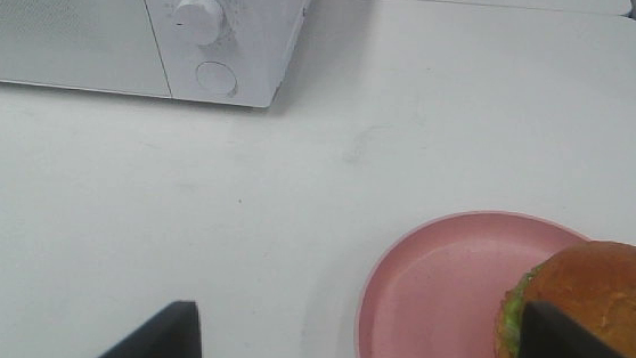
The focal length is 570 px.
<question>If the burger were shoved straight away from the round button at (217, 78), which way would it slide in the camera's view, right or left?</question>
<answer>right</answer>
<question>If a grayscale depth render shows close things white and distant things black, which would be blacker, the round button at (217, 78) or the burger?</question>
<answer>the round button</answer>
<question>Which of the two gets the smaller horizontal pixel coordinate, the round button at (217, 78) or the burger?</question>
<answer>the round button</answer>
